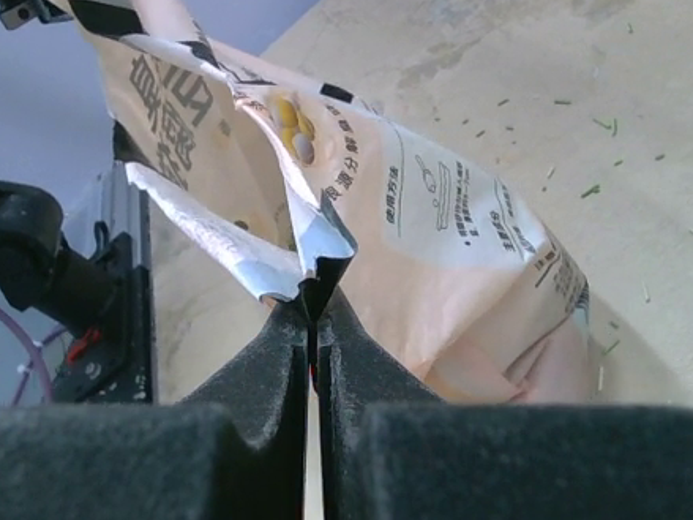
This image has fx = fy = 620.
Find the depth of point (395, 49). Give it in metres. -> Approximately 0.543 metres.
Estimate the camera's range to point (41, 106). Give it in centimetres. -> The depth is 73.1 centimetres.
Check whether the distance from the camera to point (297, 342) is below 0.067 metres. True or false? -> False
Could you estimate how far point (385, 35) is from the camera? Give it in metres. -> The camera is 0.569 metres from point (385, 35).
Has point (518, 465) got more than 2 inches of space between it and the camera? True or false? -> False
